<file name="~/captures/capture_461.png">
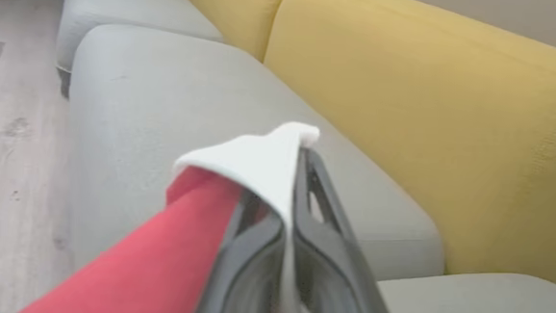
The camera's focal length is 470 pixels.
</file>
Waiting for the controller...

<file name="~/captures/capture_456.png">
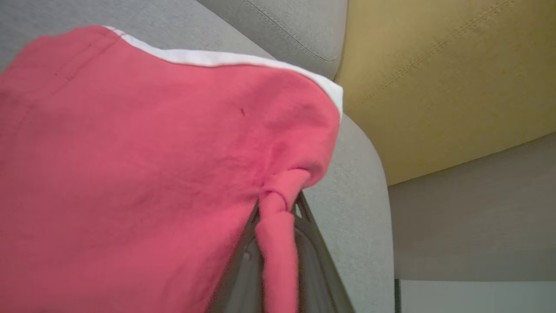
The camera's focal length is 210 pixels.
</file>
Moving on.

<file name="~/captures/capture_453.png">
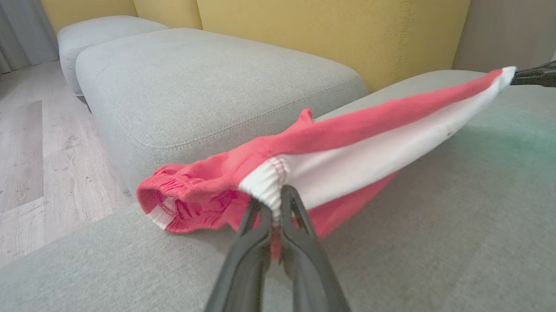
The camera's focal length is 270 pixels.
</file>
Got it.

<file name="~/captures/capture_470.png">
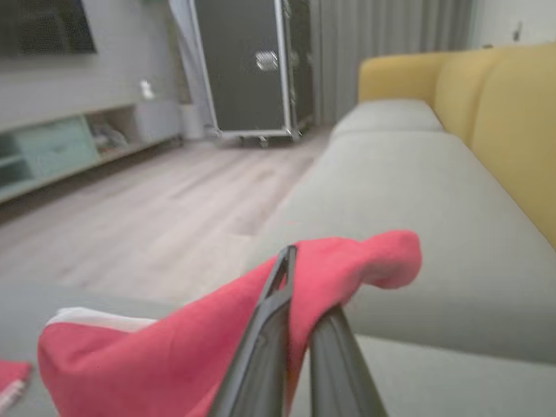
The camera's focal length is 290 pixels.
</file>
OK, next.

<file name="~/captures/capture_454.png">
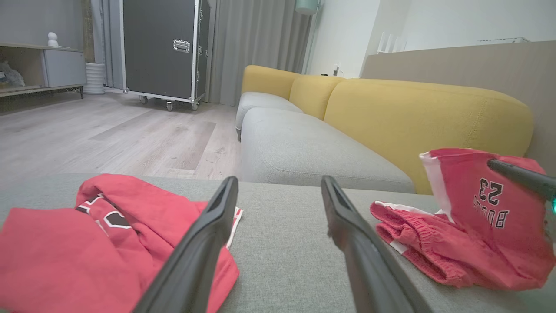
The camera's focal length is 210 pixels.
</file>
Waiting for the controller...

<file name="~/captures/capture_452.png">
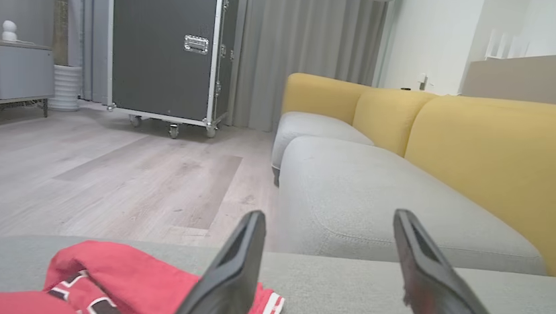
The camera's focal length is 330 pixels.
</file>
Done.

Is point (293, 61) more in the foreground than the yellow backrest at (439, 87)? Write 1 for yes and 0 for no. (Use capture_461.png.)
0
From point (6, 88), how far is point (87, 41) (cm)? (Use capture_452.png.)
140.1 cm.
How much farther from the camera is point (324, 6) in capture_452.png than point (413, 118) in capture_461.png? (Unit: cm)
251.4 cm.
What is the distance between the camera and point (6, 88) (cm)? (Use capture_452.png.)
221.3 cm.
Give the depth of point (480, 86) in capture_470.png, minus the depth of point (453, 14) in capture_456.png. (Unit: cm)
86.6 cm.
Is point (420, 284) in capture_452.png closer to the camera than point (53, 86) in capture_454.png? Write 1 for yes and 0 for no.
1
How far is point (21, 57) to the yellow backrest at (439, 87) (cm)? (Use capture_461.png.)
171.7 cm.
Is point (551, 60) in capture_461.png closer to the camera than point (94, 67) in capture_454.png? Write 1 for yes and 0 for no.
1
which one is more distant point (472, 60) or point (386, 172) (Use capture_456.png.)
Point (386, 172).
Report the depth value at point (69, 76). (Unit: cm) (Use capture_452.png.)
289.7 cm.
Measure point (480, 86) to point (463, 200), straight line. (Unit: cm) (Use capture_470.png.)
86.0 cm.
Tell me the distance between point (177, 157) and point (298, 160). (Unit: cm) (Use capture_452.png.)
118.8 cm.
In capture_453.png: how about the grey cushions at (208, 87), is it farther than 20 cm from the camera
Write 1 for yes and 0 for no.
1
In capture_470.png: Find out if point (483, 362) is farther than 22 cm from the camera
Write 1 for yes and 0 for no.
1
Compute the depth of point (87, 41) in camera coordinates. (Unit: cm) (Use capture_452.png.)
344.0 cm.
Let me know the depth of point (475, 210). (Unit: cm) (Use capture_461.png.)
83.2 cm.
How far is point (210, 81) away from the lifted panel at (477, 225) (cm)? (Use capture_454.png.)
360.9 cm.
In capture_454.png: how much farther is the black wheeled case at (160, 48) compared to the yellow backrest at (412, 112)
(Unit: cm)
126.8 cm.
